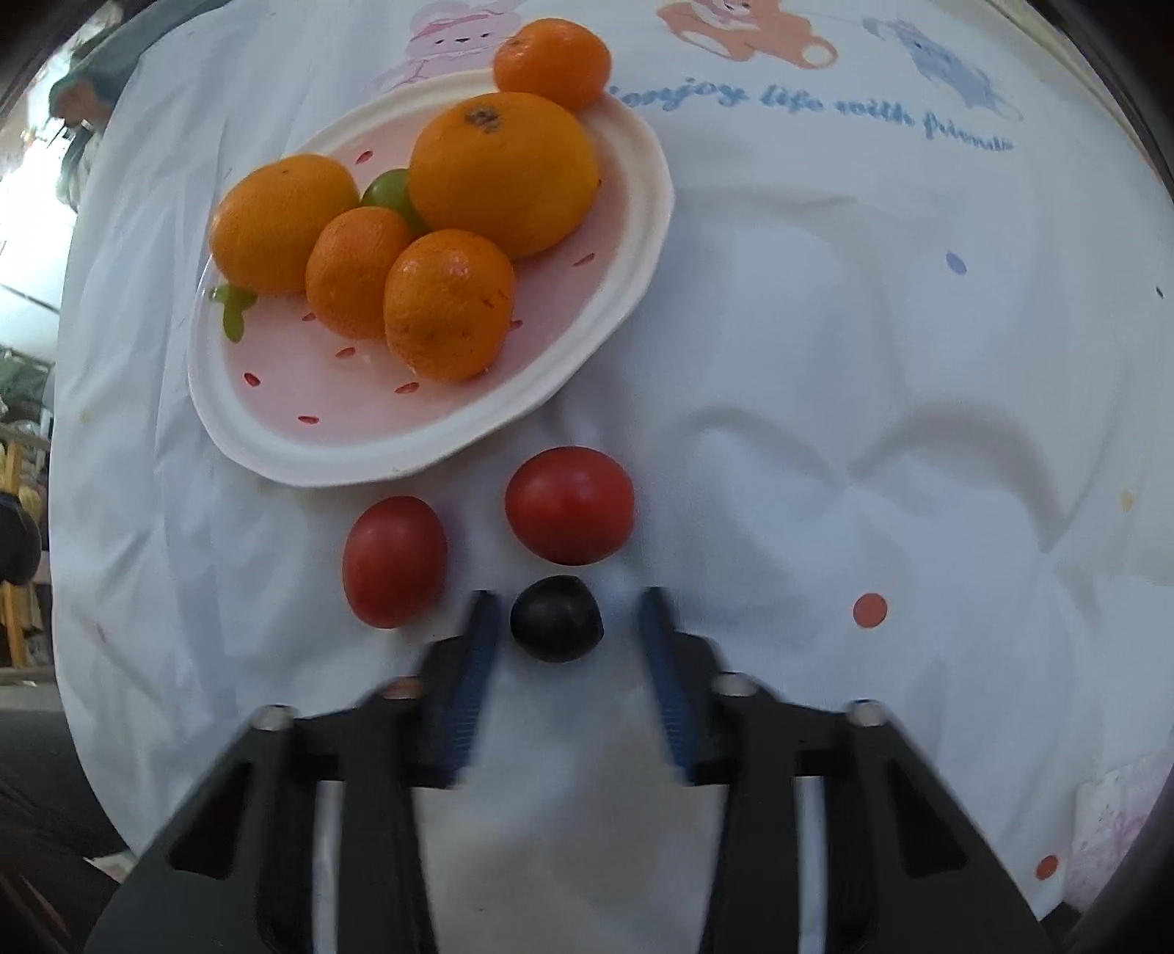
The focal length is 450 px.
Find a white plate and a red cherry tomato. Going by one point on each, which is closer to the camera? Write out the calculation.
White plate: pixel (303, 405), depth ≈ 14.1 cm
Red cherry tomato: pixel (569, 501), depth ≈ 10.7 cm
Depths: 10.7 < 14.1
Answer: red cherry tomato
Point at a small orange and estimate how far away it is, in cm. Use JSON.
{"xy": [450, 289], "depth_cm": 10.6}
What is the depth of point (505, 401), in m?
0.11
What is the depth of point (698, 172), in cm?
13.0
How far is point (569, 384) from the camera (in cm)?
12.8
